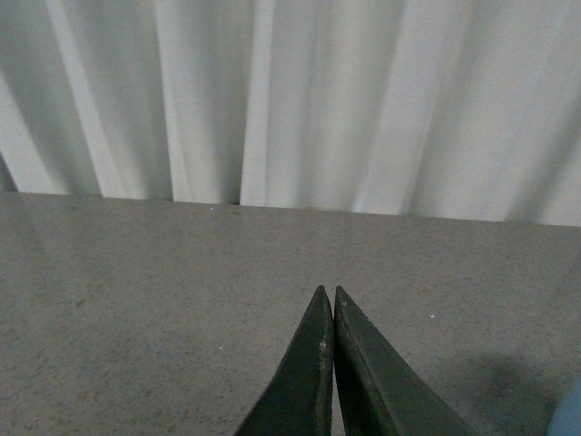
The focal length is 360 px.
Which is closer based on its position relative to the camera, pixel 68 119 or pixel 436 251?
pixel 436 251

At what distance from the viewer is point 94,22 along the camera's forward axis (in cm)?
50.2

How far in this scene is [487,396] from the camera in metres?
0.359

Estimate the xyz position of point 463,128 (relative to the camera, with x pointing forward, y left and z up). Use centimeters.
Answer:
(55.7, -26.8, 14.7)

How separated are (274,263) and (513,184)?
1.395 ft

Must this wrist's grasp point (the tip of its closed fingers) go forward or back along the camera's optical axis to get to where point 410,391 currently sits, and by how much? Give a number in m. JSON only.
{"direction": "back", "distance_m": 0.039}

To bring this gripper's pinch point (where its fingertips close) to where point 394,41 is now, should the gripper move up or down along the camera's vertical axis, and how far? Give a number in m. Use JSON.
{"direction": "up", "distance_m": 0.277}

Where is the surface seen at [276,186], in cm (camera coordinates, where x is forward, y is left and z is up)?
(64.8, 2.4, 6.5)

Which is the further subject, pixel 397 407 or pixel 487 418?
pixel 487 418

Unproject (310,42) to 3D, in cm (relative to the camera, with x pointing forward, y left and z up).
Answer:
(51.0, -2.9, 25.6)

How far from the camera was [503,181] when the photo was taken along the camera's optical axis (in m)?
0.603

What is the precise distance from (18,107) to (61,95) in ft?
0.216

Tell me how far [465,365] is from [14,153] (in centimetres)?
76.8

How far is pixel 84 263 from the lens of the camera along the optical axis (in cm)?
51.9

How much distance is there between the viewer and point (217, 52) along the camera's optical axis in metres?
0.539

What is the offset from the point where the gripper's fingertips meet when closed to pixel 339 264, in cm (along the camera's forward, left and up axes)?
(43.0, -6.3, -3.9)

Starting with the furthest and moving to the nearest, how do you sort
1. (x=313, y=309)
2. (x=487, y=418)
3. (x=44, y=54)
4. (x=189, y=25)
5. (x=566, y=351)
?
(x=44, y=54)
(x=189, y=25)
(x=566, y=351)
(x=487, y=418)
(x=313, y=309)

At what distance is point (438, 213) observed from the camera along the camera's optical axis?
2.150 feet

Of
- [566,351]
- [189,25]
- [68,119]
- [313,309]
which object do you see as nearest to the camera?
[313,309]

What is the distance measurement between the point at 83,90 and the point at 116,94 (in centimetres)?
4.7

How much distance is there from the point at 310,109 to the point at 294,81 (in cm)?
5.2

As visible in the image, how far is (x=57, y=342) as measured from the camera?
39.9cm

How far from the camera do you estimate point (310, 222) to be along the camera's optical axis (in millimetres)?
628

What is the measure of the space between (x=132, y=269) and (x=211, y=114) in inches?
10.49

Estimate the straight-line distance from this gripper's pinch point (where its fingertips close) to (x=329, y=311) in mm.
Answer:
14

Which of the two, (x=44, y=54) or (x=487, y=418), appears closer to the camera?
(x=487, y=418)

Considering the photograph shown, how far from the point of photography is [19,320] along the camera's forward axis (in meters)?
0.425
